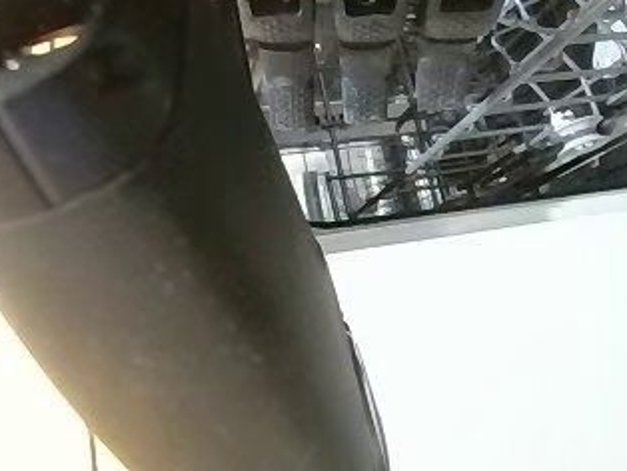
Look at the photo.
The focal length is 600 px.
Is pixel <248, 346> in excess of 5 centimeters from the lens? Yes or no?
Yes.
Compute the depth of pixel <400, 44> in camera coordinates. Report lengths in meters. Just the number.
0.143
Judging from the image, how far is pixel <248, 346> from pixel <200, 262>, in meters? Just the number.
0.014
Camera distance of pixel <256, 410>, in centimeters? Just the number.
7.9
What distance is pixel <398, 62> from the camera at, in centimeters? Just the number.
14.8
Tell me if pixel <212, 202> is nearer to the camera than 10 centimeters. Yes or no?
Yes.
